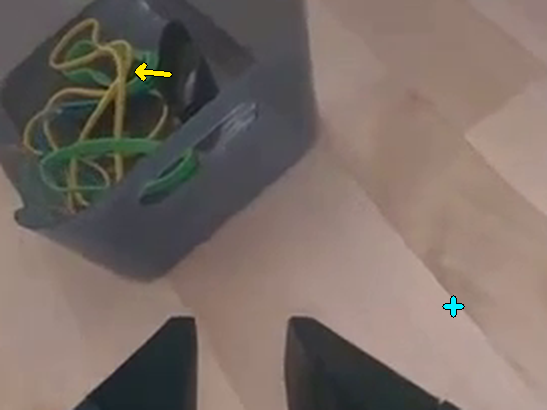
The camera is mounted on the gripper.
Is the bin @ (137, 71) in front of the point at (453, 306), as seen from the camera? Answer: No.
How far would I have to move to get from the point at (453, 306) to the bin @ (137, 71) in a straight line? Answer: Roughly 183 mm.
